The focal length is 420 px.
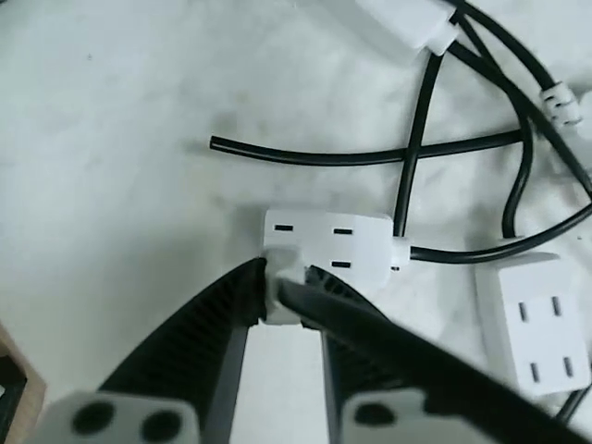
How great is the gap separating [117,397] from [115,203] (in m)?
0.121

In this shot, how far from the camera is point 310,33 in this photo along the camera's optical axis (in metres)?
0.190

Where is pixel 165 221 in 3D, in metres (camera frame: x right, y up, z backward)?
(-0.054, -0.002, -0.181)

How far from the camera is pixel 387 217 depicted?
6.66 inches

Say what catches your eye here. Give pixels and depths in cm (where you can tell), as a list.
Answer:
- white outlet block [326,242]: 16.6 cm
- bench [120,139]: 18.4 cm
- black cord [462,256]

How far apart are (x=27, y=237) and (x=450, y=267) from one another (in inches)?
7.16

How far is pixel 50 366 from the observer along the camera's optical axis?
0.579 ft

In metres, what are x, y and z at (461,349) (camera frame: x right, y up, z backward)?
(0.072, -0.056, -0.177)

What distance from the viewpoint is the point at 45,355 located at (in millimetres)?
177

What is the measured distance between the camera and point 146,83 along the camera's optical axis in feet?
0.614

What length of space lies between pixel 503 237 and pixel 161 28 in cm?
17.7

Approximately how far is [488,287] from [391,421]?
0.394ft

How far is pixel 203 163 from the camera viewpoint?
183 mm

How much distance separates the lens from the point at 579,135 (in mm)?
177

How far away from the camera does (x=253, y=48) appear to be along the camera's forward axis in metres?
0.190
